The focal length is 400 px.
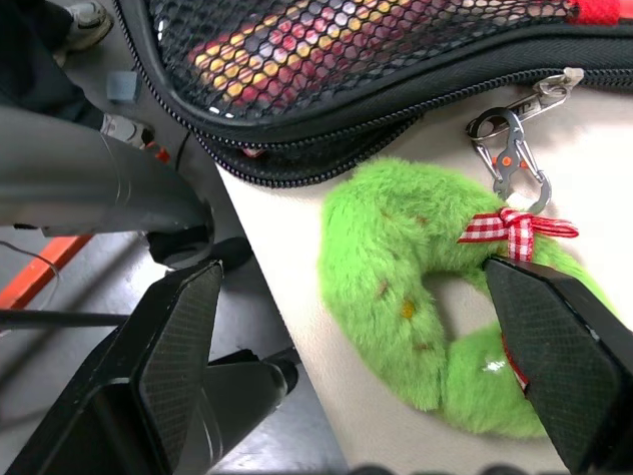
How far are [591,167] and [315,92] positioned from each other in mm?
96

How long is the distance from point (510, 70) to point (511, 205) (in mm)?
42

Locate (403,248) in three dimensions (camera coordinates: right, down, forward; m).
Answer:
(0.025, 0.003, 0.116)

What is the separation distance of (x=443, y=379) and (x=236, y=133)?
0.095m

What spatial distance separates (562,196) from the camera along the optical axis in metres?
0.131

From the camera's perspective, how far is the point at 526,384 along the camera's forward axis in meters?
0.087

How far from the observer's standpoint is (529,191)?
0.132 meters

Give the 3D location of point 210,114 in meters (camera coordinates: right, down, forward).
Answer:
(-0.033, -0.038, 0.121)

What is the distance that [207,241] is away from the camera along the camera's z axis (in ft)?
1.936

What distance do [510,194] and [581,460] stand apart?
82 mm

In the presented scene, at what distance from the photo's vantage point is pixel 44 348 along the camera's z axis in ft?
2.792

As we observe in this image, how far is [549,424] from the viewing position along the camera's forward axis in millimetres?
78

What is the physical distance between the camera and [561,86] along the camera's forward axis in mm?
129

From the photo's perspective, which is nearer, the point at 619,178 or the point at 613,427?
the point at 613,427

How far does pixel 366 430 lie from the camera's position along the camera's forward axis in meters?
0.122

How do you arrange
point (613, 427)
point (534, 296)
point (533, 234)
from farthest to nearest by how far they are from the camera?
point (533, 234)
point (534, 296)
point (613, 427)

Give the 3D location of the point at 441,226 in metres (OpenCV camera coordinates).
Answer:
(0.037, -0.003, 0.117)

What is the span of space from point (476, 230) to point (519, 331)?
0.113ft

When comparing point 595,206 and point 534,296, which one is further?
point 595,206

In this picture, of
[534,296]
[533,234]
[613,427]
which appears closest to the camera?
[613,427]

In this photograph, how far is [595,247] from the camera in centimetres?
12.6
